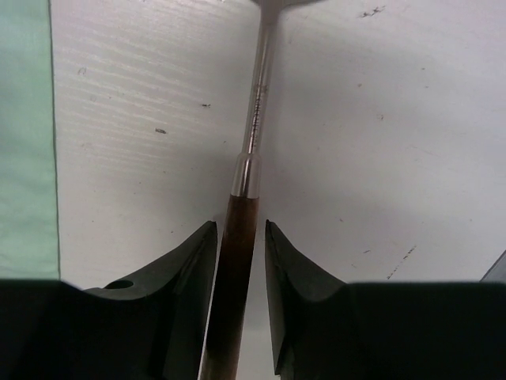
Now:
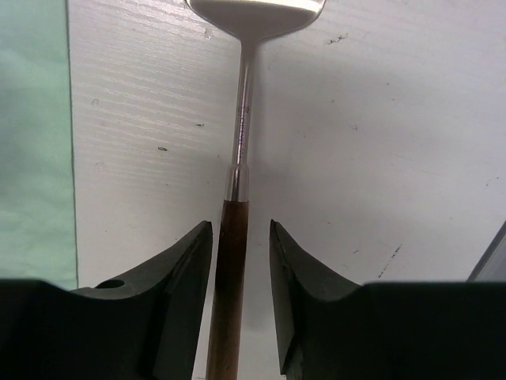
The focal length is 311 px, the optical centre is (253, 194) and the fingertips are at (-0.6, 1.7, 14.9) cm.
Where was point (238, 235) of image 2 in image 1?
[246, 236]
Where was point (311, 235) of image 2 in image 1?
[321, 234]
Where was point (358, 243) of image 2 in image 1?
[370, 242]
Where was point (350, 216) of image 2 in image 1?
[365, 214]
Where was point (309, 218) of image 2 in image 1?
[321, 217]
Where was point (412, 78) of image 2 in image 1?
[451, 63]
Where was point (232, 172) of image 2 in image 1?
[243, 163]
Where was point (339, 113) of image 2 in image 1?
[365, 100]
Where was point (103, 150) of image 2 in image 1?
[91, 128]
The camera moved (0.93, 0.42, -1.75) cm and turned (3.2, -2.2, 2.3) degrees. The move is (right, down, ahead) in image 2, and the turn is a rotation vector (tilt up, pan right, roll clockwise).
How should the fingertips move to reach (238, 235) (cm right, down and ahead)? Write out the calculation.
Same point in image 1: (246, 236)
Lens distortion: small
Corrected for the turn = (246, 236) rotated by (-3.2, 2.2, -2.3) degrees = (260, 254)
Disparity in x = 260 - 238 = 22 px
Pixels from centre = 260 - 253 = 7 px
Depth = (focal length * move right - pixels from centre * move ahead) / disparity = (311 * 0.93 - 7 * (-1.75)) / 22 = (289.23 - (-12.25)) / 22 = 301.48 / 22 = 13.7 cm
Right of the camera = (x - centre x) * depth / focal length = (238 - 253) * 13.7 / 311 = -0.7 cm
Down from the camera = (y - centre y) * depth / focal length = (235 - 194) * 13.7 / 311 = 1.8 cm
Offset = (right, down, depth) - fingertips = (-0.7, 1.8, 13.7) - (-0.6, 1.7, 14.9) = (-0.1, 0.1, -1.2) cm
Would the fingertips close on that exact spot? yes
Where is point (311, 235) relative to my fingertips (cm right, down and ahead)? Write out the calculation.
Same point in image 1: (321, 234)
Lens distortion: small
Corrected for the turn = (321, 234) rotated by (-3.2, 2.2, -2.3) degrees = (336, 249)
Disparity in x = 336 - 311 = 25 px
Pixels from centre = 336 - 253 = 83 px
Depth = (focal length * move right - pixels from centre * move ahead) / disparity = (311 * 0.93 - 83 * (-1.75)) / 25 = (289.23 - (-145.25)) / 25 = 434.48 / 25 = 17.4 cm
Right of the camera = (x - centre x) * depth / focal length = (311 - 253) * 17.4 / 311 = 3.2 cm
Down from the camera = (y - centre y) * depth / focal length = (235 - 194) * 17.4 / 311 = 2.3 cm
Offset = (right, down, depth) - fingertips = (3.2, 2.3, 17.4) - (-0.6, 1.7, 14.9) = (3.8, 0.6, 2.5) cm
Would the fingertips close on that exact spot? no
